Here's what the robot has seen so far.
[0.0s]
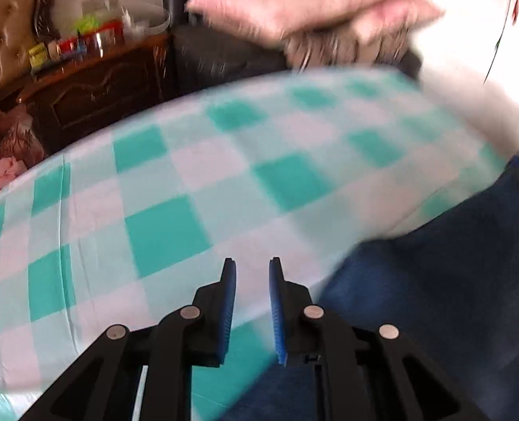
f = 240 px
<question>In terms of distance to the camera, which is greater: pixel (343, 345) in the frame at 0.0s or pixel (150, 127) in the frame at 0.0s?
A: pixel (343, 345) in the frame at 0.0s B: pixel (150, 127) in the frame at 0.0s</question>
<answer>B</answer>
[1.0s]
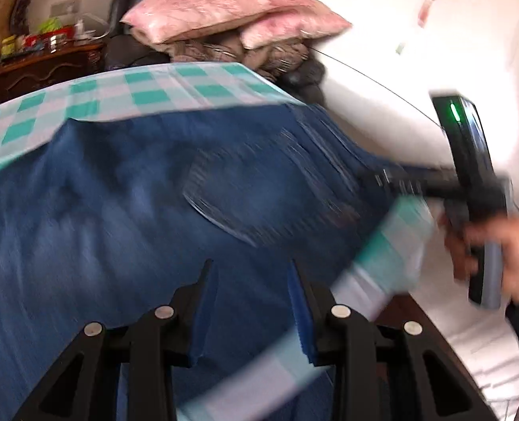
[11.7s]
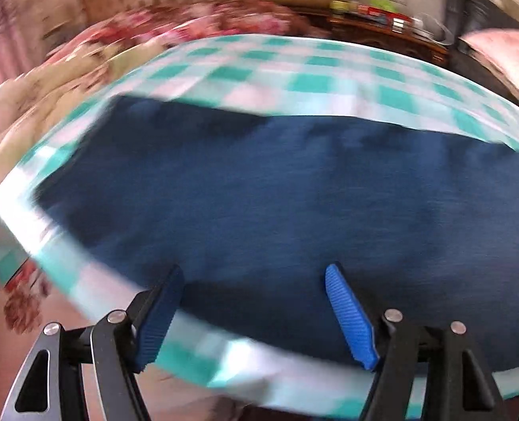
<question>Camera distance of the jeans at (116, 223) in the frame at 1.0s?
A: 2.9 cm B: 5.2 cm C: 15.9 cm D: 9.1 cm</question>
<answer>C</answer>
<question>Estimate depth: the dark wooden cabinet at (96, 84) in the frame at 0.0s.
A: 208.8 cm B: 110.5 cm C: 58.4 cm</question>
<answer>C</answer>
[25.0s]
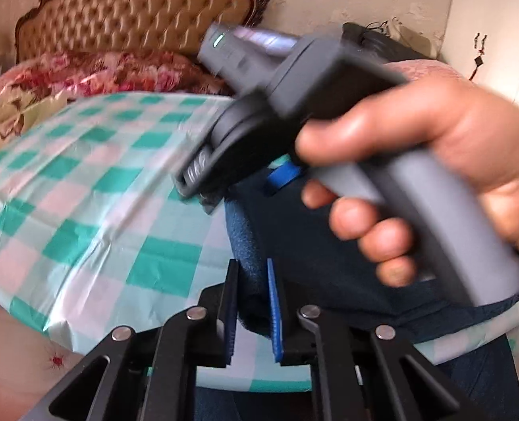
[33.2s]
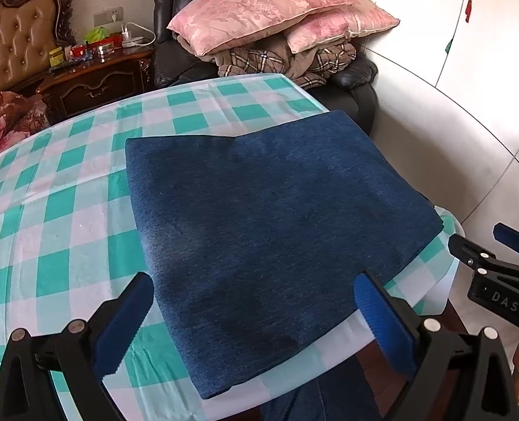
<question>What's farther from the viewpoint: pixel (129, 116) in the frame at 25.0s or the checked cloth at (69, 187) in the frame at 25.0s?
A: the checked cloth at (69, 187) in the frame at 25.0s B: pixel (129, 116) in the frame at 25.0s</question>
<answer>B</answer>
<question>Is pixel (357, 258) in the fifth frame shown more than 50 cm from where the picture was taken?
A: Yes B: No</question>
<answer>B</answer>
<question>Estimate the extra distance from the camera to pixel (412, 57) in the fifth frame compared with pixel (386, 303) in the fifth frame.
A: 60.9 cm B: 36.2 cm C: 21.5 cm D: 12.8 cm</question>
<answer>A</answer>
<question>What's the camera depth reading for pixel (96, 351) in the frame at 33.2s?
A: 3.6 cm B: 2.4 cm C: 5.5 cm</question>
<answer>C</answer>
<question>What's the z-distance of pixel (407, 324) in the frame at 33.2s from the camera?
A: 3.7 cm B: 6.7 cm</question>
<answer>B</answer>
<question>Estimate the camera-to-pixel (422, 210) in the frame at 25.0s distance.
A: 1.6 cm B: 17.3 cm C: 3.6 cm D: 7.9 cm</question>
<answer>D</answer>
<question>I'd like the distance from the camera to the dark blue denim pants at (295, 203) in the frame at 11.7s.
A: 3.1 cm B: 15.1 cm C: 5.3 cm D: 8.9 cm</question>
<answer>B</answer>
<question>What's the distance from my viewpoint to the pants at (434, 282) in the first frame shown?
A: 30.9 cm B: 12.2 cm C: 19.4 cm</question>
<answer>B</answer>
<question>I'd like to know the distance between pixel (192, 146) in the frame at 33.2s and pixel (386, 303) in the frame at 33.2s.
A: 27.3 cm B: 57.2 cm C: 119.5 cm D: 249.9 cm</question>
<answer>A</answer>
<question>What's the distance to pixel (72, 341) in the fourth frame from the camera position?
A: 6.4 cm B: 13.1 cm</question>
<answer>B</answer>
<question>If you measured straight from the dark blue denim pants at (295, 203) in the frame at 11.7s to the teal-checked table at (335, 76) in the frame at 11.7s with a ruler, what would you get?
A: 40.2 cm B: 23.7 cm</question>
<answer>B</answer>
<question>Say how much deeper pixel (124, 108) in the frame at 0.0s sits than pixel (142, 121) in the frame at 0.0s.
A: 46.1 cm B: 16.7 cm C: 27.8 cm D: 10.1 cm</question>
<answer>A</answer>
